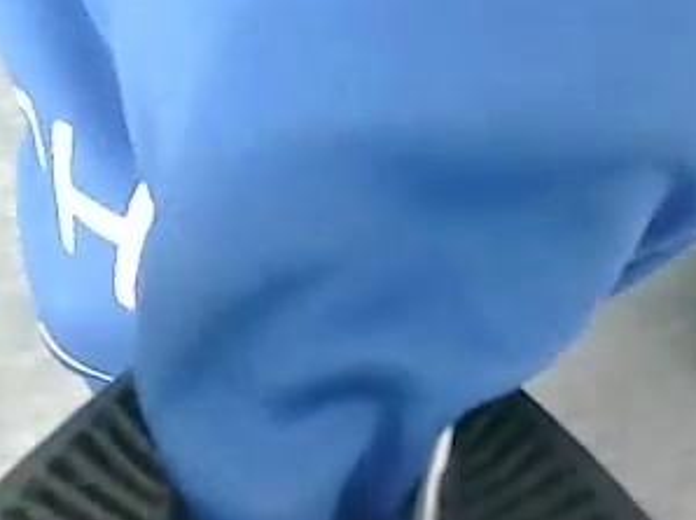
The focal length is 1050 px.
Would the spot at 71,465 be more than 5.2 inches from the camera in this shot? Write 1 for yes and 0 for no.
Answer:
0
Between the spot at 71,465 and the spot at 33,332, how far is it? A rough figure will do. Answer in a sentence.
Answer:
Measured point to point, the spot at 33,332 and the spot at 71,465 are 7 inches apart.
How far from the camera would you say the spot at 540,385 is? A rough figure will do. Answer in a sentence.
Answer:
The spot at 540,385 lies at roughly 11 inches from the camera.
